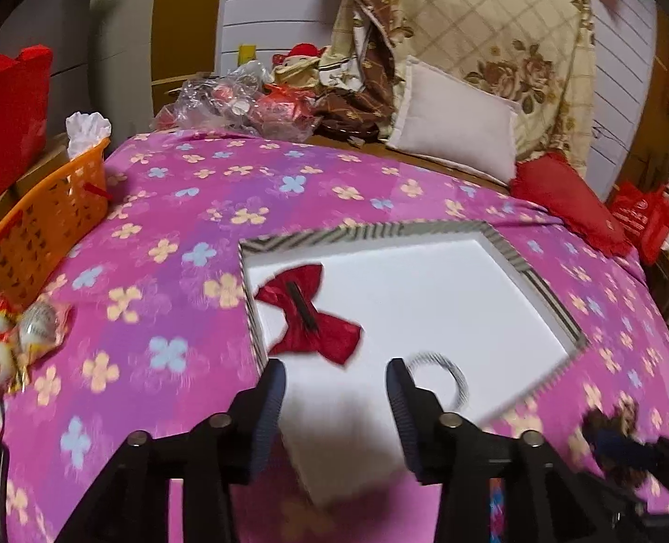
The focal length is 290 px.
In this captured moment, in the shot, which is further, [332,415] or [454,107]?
[454,107]

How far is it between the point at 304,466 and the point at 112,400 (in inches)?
6.45

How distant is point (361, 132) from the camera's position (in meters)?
0.72

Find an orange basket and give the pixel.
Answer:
(44, 222)

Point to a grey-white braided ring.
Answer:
(444, 374)

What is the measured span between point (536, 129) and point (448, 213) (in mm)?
712

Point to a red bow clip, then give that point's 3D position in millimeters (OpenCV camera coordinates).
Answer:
(311, 320), at (-18, 39, 224)

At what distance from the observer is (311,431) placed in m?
0.18

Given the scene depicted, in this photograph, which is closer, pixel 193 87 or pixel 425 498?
pixel 425 498

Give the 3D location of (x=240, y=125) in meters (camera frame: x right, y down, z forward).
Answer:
(-0.246, -0.388, 0.659)

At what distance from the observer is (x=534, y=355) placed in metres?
0.25

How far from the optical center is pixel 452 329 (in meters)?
0.26

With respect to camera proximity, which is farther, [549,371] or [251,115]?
[251,115]

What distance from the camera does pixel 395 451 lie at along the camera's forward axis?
171mm

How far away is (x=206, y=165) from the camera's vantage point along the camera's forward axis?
1.533 ft

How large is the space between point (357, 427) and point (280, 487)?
0.07m

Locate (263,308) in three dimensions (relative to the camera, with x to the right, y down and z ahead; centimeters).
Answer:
(-6.3, 3.2, 24.9)

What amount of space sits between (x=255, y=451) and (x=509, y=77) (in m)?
1.11

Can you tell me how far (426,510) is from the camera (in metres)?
0.14

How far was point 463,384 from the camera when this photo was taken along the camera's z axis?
0.21m
